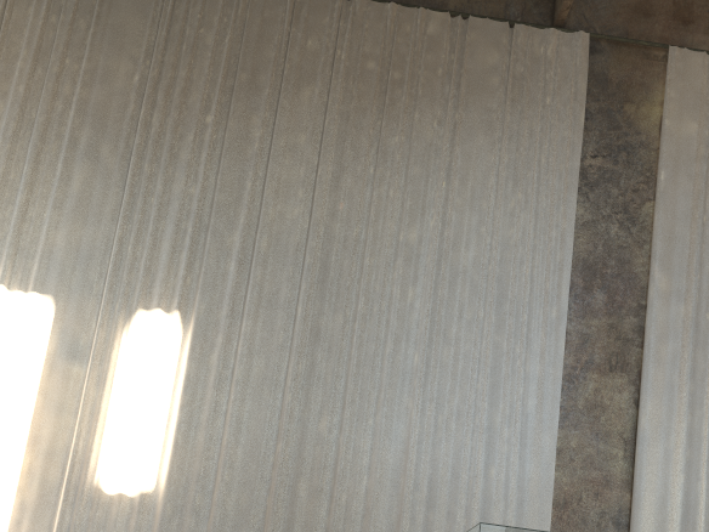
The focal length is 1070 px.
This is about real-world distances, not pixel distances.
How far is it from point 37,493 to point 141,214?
3.27m

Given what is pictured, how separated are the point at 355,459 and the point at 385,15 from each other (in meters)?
5.42

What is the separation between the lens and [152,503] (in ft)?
36.4

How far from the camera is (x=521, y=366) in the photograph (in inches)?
464

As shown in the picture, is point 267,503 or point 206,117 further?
point 206,117

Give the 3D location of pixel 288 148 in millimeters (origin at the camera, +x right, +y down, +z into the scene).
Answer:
(-760, -1334, 12523)

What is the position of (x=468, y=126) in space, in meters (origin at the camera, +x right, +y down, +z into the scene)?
(1.34, -1.62, 12.75)

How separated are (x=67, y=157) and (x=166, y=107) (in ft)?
4.17

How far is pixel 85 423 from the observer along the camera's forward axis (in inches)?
444

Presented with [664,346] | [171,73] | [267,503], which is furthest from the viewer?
[171,73]

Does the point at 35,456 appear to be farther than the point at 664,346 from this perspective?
No

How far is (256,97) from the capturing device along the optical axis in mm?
12725

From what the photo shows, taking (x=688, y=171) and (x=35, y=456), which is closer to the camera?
(x=35, y=456)

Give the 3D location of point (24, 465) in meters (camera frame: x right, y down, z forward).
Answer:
(-3.45, 2.09, 11.08)

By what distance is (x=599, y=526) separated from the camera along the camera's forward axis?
37.2 ft

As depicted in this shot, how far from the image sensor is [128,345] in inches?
455

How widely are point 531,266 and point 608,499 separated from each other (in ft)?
9.06

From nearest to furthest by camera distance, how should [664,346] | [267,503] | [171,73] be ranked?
[267,503] < [664,346] < [171,73]

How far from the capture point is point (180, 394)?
11.4 metres

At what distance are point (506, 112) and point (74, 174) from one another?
5041mm

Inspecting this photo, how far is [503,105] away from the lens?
12914 mm

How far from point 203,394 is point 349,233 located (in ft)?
8.04

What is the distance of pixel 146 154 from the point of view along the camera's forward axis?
1238 centimetres
